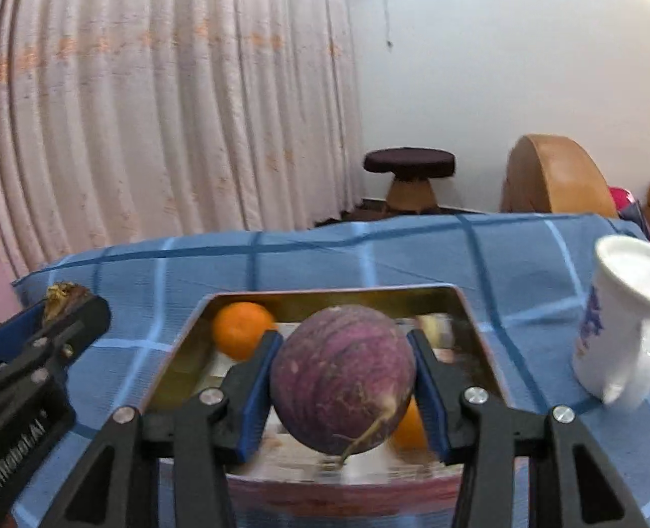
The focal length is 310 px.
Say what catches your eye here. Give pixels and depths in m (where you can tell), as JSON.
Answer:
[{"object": "tin", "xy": [467, 320], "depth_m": 0.187}, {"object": "mug", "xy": [628, 318]}, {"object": "purple fruit", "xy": [342, 379], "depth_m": 0.077}]

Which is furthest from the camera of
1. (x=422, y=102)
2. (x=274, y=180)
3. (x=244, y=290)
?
(x=422, y=102)

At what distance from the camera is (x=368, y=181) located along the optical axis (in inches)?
99.94

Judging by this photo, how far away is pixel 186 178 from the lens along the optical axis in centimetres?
119.2

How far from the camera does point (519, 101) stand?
1674 mm

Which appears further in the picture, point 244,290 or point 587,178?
point 587,178

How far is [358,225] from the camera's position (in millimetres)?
306

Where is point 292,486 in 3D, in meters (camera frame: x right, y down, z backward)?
(-0.015, 0.092, -0.103)

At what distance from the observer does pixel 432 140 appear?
2.183 m

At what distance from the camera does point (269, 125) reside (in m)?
1.533

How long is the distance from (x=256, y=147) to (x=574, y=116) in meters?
2.196

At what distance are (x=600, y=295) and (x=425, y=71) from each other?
238.6 cm

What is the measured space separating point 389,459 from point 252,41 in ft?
5.665

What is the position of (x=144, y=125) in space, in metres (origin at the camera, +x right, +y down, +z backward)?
(-0.706, -0.528, -0.952)

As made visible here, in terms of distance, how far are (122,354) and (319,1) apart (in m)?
2.309

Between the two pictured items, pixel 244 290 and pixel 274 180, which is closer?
pixel 244 290

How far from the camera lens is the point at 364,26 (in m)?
1.902

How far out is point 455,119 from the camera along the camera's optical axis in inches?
78.94
